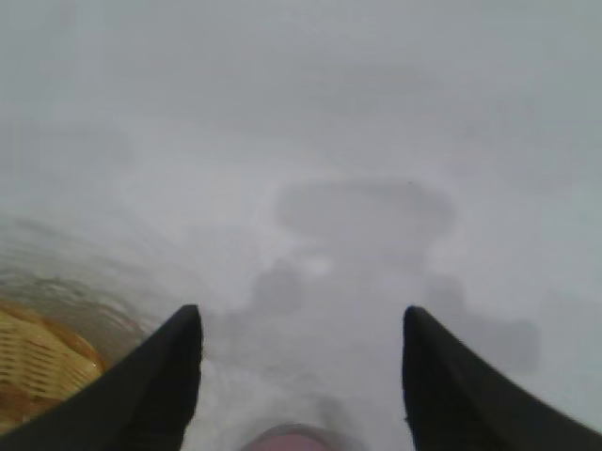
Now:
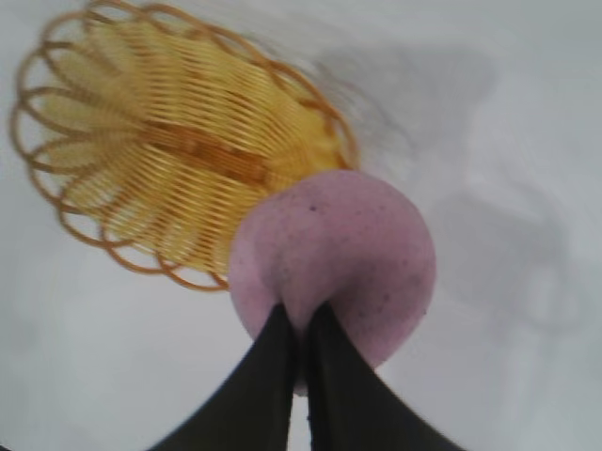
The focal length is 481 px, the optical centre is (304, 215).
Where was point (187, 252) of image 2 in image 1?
out of view
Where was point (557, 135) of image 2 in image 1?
[344, 342]
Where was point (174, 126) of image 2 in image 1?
out of view
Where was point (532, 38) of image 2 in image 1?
[304, 258]
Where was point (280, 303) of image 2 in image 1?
moved
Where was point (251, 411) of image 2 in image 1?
on the gripper
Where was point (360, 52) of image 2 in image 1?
[157, 284]
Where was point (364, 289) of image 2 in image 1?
out of view
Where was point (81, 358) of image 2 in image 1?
out of view
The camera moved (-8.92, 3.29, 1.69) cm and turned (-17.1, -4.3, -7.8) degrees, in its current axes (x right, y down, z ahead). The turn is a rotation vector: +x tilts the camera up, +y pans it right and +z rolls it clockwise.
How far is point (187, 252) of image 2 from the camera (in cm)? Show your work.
Same point in image 1: out of view, so can't triangulate
Estimated depth ≈ 26.2 cm
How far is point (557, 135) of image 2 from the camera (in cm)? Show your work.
Same point in image 1: (344, 342)
Lens distortion: small
Corrected for the turn = (344, 342) rotated by (17.1, 4.3, 7.8) degrees = (371, 203)
Parallax in x = 371 - 557 = -186 px
Pixels from centre = 371 - 304 = 67 px
Depth = (focal length * move right - pixels from centre * move ahead) / parallax = (481 * (-8.92) - 67 * 1.69) / (-186) = (-4290.52 - 113.23) / (-186) = -4403.75 / (-186) = 23.7 cm
